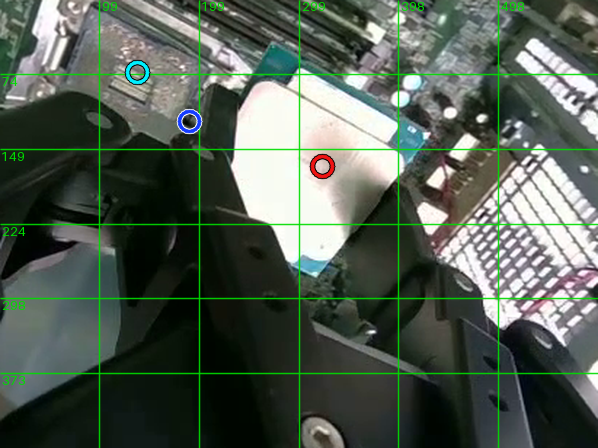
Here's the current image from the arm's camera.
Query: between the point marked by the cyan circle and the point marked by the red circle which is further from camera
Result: point marked by the cyan circle
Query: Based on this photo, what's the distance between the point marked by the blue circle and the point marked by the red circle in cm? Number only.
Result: 14.6
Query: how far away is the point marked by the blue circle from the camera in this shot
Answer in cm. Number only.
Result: 27.7
